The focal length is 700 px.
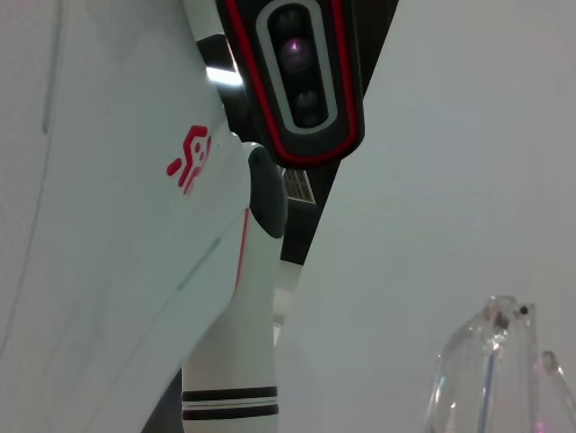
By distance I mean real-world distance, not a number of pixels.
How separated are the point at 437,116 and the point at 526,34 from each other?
0.176 metres

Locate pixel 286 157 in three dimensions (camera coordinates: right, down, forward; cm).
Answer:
(-0.1, -2.9, 34.3)

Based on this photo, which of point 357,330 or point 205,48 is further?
point 357,330

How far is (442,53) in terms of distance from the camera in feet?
3.344

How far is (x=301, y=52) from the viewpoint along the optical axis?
28.4 cm

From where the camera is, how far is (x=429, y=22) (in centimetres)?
104.7

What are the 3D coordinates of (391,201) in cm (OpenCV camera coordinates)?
(13.7, -2.0, 93.7)

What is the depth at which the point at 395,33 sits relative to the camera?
1.050 meters

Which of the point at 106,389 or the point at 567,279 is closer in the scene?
the point at 106,389

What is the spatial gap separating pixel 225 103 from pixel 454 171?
0.673m

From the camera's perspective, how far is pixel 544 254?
0.877 meters

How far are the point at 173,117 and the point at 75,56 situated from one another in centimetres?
5.8

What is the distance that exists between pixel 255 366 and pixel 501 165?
22.73 inches

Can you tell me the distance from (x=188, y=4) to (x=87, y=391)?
0.157 m

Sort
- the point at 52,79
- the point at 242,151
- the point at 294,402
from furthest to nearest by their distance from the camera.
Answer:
1. the point at 294,402
2. the point at 242,151
3. the point at 52,79

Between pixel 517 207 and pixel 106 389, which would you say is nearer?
pixel 106 389

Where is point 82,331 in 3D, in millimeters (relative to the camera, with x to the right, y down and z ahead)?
(-77, 43, 261)

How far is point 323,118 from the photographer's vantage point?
0.325 metres

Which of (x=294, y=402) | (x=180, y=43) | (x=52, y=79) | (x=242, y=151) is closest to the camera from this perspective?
(x=52, y=79)

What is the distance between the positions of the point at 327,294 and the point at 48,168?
0.702m

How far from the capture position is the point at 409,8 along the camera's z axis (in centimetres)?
106.5

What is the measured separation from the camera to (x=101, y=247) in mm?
253

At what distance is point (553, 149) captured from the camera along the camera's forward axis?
93.2 centimetres
